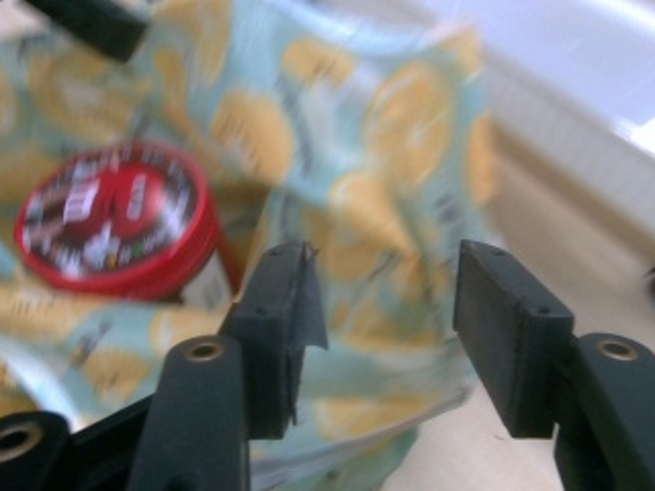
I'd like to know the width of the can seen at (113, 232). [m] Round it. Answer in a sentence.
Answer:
The real width of the can seen at (113, 232) is roughly 0.07m.
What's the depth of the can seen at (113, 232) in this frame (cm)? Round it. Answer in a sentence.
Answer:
The can seen at (113, 232) sits 14cm from the camera.
